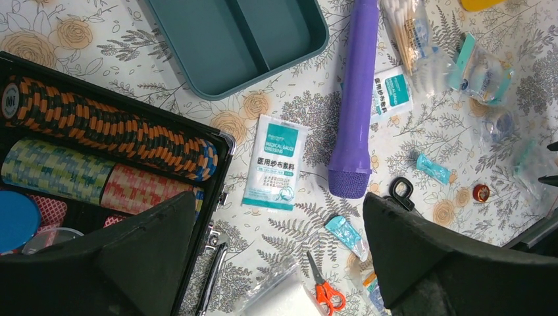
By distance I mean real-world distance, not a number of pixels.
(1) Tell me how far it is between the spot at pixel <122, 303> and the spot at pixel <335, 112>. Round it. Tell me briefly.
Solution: 30 cm
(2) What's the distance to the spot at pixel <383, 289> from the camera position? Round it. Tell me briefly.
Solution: 11 cm, roughly.
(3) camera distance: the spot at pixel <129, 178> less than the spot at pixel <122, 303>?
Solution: no
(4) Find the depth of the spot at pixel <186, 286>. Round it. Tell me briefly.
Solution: 26 cm or so.
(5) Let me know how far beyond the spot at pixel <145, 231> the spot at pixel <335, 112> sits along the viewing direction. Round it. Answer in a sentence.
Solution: It's 24 cm farther away.
